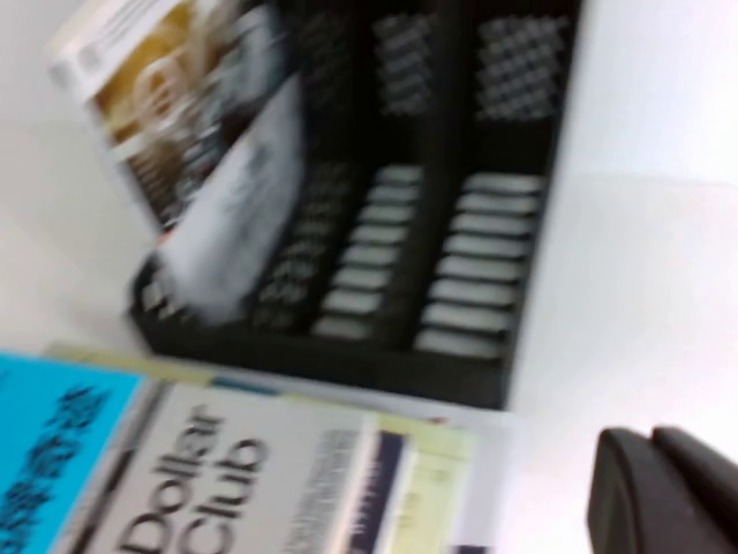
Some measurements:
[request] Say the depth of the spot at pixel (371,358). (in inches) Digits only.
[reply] 15.9
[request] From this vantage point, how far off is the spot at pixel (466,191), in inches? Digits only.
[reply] 23.1
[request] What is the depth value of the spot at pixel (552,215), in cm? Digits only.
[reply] 56.4
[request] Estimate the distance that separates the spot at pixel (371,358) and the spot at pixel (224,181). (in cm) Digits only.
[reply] 17.6
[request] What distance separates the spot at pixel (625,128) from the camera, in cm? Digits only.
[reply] 54.7
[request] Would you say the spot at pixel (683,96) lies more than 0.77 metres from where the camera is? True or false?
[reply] False
